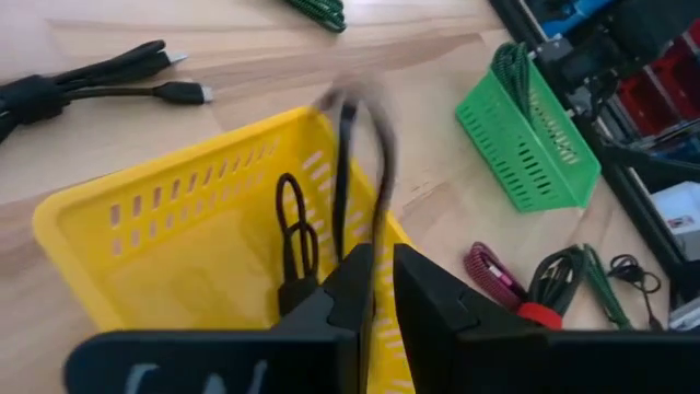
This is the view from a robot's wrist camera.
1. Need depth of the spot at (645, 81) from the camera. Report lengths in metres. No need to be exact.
3.33
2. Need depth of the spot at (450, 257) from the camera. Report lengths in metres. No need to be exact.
0.27
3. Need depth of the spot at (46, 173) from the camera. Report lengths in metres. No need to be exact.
0.14
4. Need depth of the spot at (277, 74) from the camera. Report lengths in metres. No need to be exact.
0.24
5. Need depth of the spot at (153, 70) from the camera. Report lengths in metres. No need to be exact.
0.18
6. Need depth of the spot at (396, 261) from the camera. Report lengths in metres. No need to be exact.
0.09
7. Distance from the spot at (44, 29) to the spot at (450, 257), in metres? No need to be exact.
0.27
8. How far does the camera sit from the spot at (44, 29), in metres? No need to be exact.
0.16
